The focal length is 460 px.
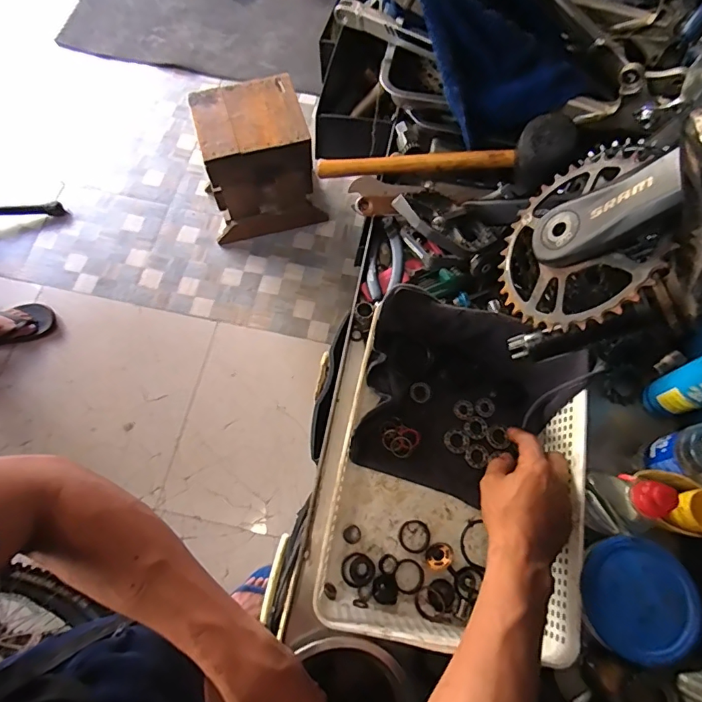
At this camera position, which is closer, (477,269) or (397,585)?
(397,585)

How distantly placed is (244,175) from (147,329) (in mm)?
580

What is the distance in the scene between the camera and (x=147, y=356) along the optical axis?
144.3 centimetres

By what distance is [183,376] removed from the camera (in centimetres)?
143.4

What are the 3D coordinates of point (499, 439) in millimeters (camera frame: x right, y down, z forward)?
(177, 105, 545)

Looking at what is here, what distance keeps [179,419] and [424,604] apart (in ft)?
3.548

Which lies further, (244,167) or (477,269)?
(244,167)

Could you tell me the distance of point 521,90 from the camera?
57.1cm

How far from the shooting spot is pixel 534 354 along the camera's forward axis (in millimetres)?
385

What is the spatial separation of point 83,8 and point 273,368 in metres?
1.719

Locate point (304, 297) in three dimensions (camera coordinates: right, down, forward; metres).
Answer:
(-0.157, -0.181, 1.538)

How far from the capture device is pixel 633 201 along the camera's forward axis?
0.946 ft

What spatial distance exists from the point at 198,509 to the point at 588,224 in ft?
4.194

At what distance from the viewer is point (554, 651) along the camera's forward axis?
427 mm

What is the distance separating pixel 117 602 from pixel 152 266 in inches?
54.13

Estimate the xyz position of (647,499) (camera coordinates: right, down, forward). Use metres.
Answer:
(0.257, 0.129, 0.397)

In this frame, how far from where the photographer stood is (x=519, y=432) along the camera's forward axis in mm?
510

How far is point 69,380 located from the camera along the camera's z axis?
140.6 centimetres

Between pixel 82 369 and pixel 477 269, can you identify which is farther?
pixel 82 369

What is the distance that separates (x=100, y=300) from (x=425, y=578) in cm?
140.6

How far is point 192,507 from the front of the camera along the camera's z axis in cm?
130.7

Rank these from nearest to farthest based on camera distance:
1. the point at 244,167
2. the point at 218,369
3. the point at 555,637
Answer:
the point at 555,637, the point at 244,167, the point at 218,369

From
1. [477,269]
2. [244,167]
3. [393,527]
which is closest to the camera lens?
[393,527]
